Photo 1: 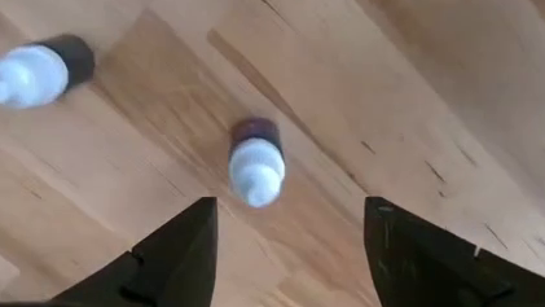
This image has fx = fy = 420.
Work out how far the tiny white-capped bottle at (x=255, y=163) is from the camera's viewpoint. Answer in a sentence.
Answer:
The z-distance from the camera to the tiny white-capped bottle at (x=255, y=163) is 12.6cm.
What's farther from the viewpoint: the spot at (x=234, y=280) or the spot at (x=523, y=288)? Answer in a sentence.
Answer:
Of the pair the spot at (x=234, y=280) and the spot at (x=523, y=288), the one farther out is the spot at (x=234, y=280).
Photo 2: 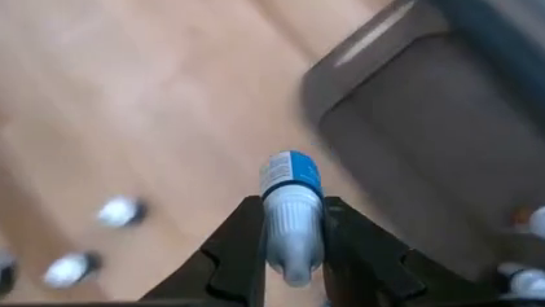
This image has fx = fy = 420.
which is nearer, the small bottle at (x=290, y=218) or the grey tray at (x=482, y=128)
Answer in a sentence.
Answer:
Between the grey tray at (x=482, y=128) and the small bottle at (x=290, y=218), the nearer to the camera turns out to be the small bottle.
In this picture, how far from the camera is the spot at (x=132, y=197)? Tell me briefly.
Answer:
The spot at (x=132, y=197) is at a depth of 31.0cm.
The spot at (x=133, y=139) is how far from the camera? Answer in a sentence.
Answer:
The distance from the camera to the spot at (x=133, y=139) is 31.6cm.
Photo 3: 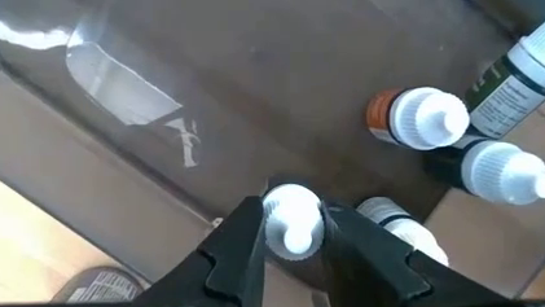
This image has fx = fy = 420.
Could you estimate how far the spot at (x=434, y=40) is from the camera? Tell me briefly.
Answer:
The spot at (x=434, y=40) lies at roughly 15.3cm from the camera.
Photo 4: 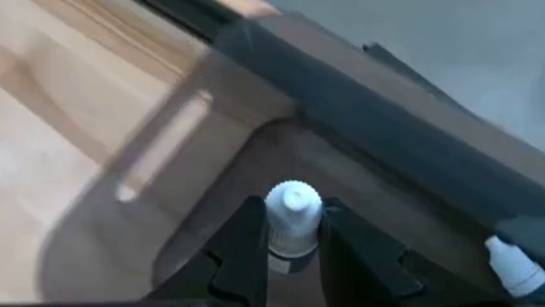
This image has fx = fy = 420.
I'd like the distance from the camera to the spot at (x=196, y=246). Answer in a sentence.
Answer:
The distance from the camera to the spot at (x=196, y=246) is 21.6cm.
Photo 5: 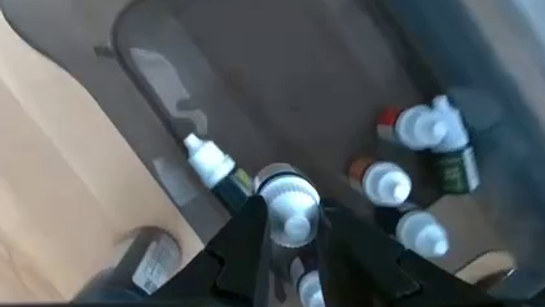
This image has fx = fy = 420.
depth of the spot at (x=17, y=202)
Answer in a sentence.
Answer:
Relative to the camera, the spot at (x=17, y=202) sits at a depth of 20.7cm.
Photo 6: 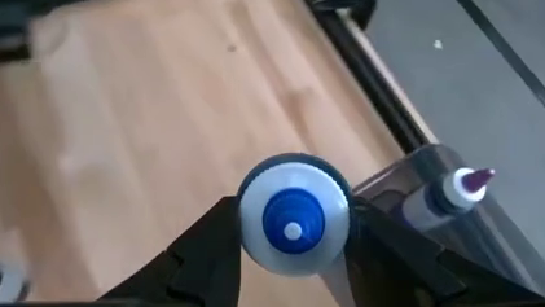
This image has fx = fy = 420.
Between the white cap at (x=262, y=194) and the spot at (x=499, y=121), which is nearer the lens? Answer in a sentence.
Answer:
The nearer to the camera, of the spot at (x=499, y=121) and the white cap at (x=262, y=194), is the white cap at (x=262, y=194).
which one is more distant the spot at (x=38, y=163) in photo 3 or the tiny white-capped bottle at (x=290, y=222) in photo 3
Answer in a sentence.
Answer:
Between the spot at (x=38, y=163) in photo 3 and the tiny white-capped bottle at (x=290, y=222) in photo 3, the more distant from the lens is the spot at (x=38, y=163) in photo 3.
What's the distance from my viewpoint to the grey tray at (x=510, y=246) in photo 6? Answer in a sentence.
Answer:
The grey tray at (x=510, y=246) in photo 6 sits 41.1cm from the camera.
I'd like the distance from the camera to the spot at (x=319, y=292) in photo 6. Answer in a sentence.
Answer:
The camera depth at the spot at (x=319, y=292) in photo 6 is 36.7cm.
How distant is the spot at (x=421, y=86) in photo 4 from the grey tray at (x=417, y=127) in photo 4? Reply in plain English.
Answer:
Straight-line distance, the grey tray at (x=417, y=127) in photo 4 to the spot at (x=421, y=86) in photo 4: 3.2cm.
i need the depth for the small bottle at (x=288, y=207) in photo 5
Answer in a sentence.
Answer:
From the lens, the small bottle at (x=288, y=207) in photo 5 is about 10.2cm away.
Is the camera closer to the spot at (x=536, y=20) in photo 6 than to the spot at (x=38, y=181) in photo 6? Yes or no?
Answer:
no
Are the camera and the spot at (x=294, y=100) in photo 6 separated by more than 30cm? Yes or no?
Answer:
yes
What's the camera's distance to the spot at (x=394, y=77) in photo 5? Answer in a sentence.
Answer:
The z-distance from the camera to the spot at (x=394, y=77) in photo 5 is 21.8cm.
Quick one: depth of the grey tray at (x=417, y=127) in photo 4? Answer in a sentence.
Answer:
Along the camera's viewing axis, the grey tray at (x=417, y=127) in photo 4 is 21.3cm out.
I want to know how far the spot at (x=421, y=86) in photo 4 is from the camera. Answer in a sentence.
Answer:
Relative to the camera, the spot at (x=421, y=86) in photo 4 sits at a depth of 23.2cm.
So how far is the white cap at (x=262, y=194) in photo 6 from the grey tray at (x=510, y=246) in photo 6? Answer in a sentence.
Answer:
The distance from the white cap at (x=262, y=194) in photo 6 to the grey tray at (x=510, y=246) in photo 6 is 39.7cm.
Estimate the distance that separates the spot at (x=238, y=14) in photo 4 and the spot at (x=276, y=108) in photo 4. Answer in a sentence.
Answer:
The spot at (x=238, y=14) in photo 4 and the spot at (x=276, y=108) in photo 4 are 6.1cm apart.
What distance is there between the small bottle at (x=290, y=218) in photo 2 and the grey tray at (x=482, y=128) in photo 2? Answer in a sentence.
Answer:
In the real scene, the small bottle at (x=290, y=218) in photo 2 and the grey tray at (x=482, y=128) in photo 2 are separated by 23.9cm, point to point.
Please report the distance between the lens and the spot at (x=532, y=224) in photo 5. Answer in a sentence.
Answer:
The estimated depth of the spot at (x=532, y=224) in photo 5 from the camera is 23.4cm.
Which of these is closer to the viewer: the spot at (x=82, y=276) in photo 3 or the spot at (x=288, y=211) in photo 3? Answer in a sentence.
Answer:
For the spot at (x=82, y=276) in photo 3 versus the spot at (x=288, y=211) in photo 3, closer to the camera is the spot at (x=288, y=211) in photo 3.
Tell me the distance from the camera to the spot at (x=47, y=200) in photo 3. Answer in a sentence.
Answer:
Measured from the camera, the spot at (x=47, y=200) in photo 3 is 14.9cm away.
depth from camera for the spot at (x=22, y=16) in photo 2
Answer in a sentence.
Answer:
Looking through the camera, the spot at (x=22, y=16) in photo 2 is about 34.2cm away.
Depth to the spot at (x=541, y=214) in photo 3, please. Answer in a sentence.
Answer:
Seen from the camera, the spot at (x=541, y=214) in photo 3 lies at a depth of 16.4cm.
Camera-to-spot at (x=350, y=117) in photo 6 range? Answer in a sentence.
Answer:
Relative to the camera, the spot at (x=350, y=117) in photo 6 sits at a depth of 44.7cm.
